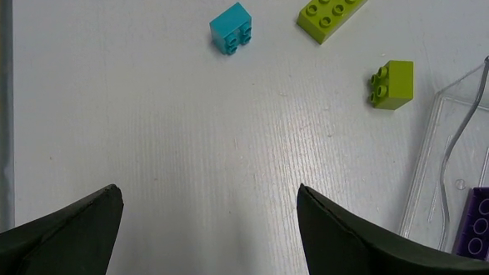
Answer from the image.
Query: How much further along its pointing direction must the tool tip go to reach the level of the shorter lime green brick seen at x=391, y=83? Tell me briefly.
Result: About 12.9 centimeters along the axis.
Query: What's the forward offset of the purple brick seen at x=473, y=233 from the fingertips along the tool axis? Tell me briefly.
Result: 3.7 centimeters along the approach axis.
Query: How should I move, left or right, to get my gripper in line with the shorter lime green brick seen at x=391, y=83? Tell me briefly.
Result: Right.
Query: Determine the left-right offset of the purple brick seen at x=473, y=233 from the fingertips. Tell me briefly.
Result: Roughly 20.9 centimeters to the right.
